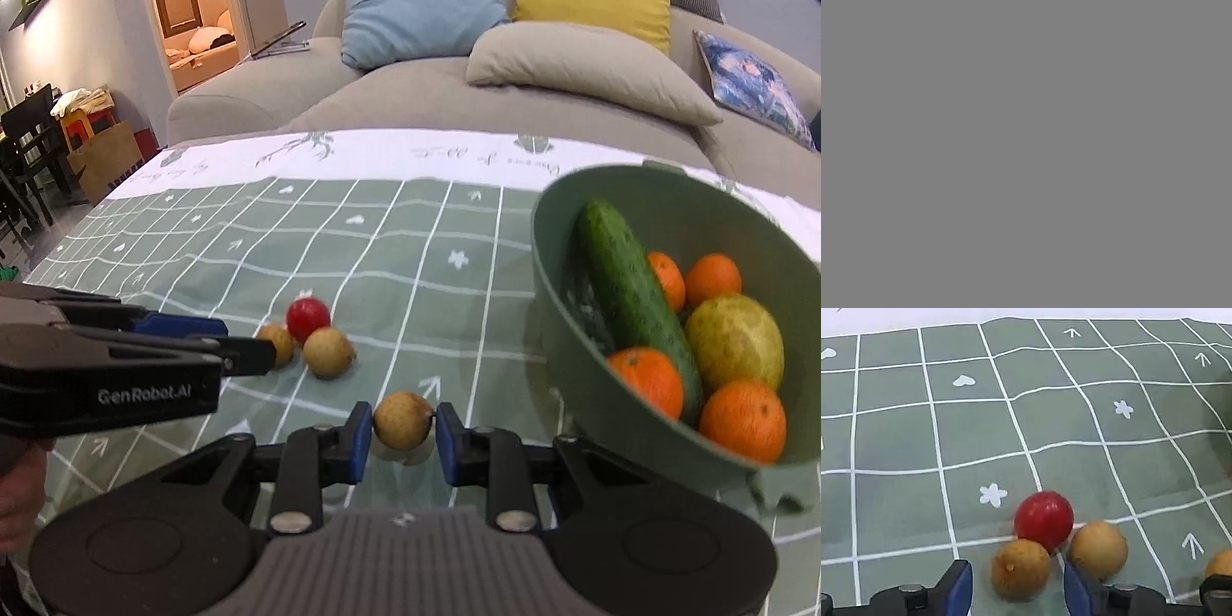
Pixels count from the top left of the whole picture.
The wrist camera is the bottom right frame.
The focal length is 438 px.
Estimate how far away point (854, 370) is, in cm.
28.3
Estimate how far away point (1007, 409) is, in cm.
26.6
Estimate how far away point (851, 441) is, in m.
0.234
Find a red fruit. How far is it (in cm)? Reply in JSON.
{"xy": [1043, 521], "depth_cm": 18.8}
